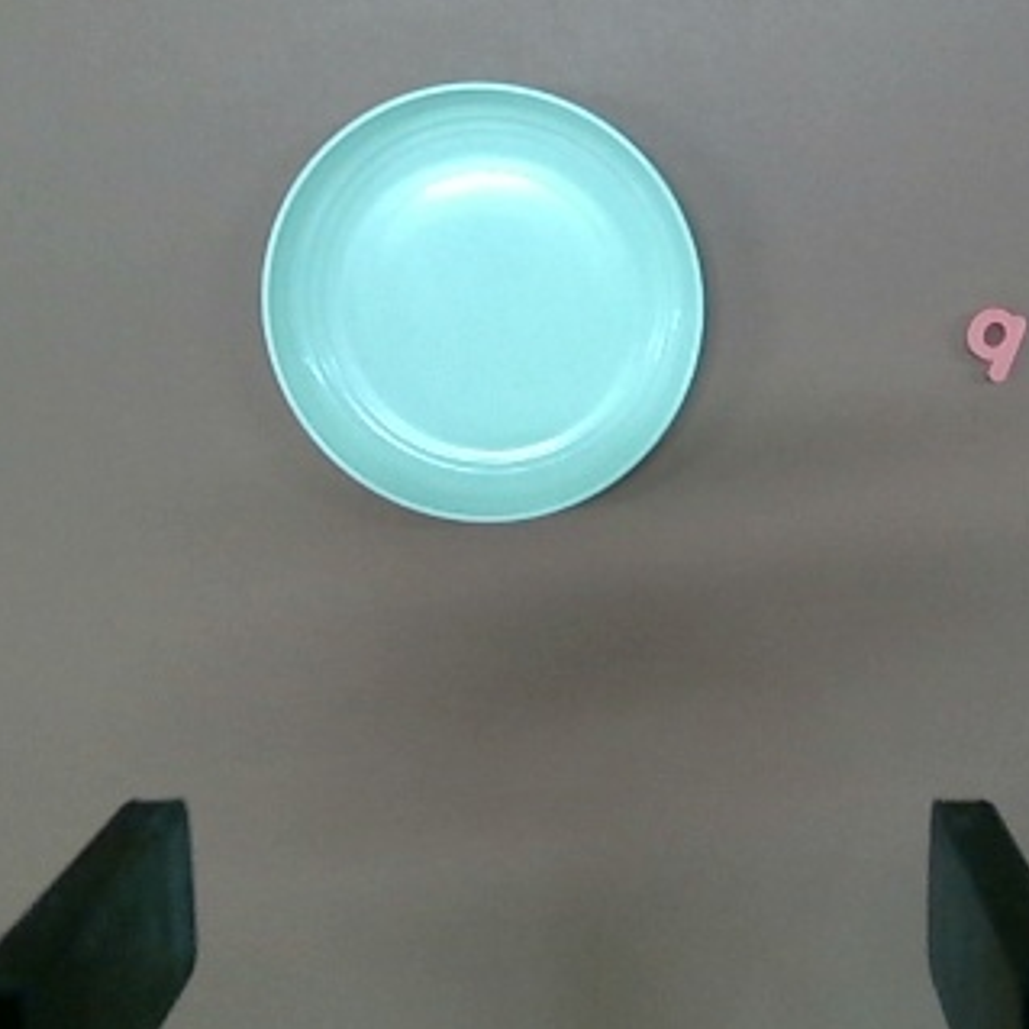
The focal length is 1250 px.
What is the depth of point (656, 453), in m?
0.594
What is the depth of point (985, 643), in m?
0.606
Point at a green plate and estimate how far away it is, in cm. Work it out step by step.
Pixel: (479, 282)
Endpoints: (384, 105), (580, 497)
Apparent span = sqrt((580 - 384)^2 + (497 - 105)^2) = 438 px
True span: about 19.7 cm
Depth = focal length * true span / apparent span = 1250 * 19.7 / 438 = 56.2 cm
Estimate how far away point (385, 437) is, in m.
0.581
